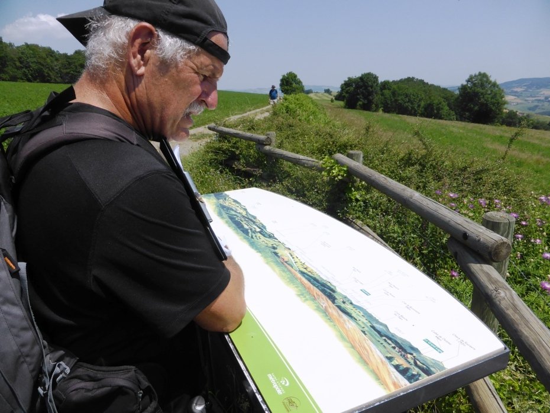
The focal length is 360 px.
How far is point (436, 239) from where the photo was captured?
375cm

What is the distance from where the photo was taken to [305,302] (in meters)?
1.64

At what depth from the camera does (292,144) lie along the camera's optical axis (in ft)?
23.1

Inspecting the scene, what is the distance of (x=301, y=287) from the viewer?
176 cm

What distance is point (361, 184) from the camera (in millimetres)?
4535

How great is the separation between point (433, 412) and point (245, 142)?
5886mm

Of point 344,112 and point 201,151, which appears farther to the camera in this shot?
point 344,112

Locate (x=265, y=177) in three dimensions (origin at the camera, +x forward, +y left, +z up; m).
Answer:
(6.38, 0.16, 0.52)

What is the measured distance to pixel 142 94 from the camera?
126 centimetres

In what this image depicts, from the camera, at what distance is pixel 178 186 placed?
1077mm

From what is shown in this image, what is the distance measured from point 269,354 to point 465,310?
0.90 m

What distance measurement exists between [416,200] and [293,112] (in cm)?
1104

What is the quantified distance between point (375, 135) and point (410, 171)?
2.01 metres

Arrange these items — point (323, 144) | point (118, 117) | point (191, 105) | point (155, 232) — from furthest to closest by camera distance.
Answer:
point (323, 144)
point (191, 105)
point (118, 117)
point (155, 232)

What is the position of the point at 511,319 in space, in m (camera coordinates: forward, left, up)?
(1.56, -1.02, -0.49)

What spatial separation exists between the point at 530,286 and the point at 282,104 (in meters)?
12.7

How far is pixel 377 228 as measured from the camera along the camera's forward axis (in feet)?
13.5

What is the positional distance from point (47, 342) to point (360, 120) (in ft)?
73.2

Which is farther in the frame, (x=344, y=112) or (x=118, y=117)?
(x=344, y=112)

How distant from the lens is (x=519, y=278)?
11.4 ft

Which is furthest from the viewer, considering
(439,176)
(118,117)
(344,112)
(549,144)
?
(344,112)

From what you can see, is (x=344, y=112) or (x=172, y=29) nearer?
(x=172, y=29)

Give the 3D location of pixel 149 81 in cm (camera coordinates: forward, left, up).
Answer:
(126, 43, 43)
